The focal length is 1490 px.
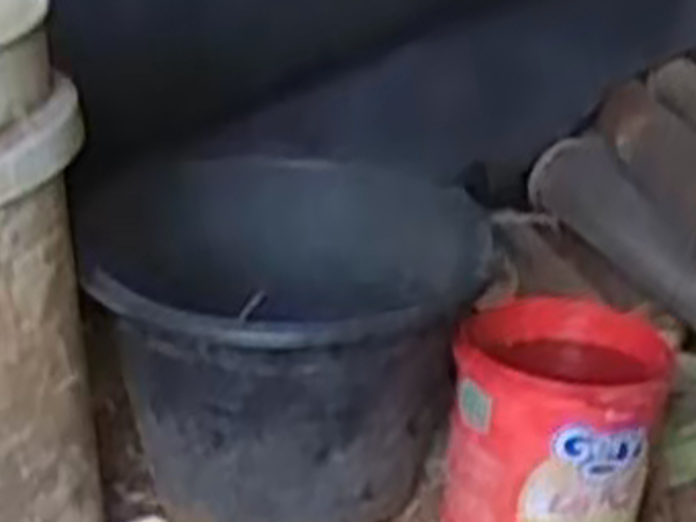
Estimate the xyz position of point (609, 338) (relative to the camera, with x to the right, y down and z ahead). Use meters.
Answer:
(0.183, 0.055, 1.054)

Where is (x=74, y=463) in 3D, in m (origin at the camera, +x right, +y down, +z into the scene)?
(-0.170, 0.126, 0.914)

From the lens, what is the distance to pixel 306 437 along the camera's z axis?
37.66 inches

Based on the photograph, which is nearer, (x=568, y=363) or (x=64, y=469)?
(x=64, y=469)

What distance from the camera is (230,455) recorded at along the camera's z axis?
3.136 feet

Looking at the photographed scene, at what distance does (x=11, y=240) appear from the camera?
2.694ft

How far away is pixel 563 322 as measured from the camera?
1050 mm

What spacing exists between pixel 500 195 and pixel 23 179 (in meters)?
0.684

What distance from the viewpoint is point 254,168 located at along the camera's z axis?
1096 mm

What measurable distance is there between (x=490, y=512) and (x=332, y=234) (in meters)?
0.288

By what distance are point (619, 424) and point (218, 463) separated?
257mm

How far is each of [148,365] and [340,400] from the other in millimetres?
128

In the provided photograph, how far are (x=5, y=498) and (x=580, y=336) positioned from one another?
414mm

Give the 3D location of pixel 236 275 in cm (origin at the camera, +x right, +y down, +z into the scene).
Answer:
(-8.6, 1.1, 114.9)

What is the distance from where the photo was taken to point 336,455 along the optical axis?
38.42 inches

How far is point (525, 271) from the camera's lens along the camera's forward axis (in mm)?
1334

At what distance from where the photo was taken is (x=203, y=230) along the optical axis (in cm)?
112.0

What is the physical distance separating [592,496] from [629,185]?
55.0 centimetres

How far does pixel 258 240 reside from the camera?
44.97 inches
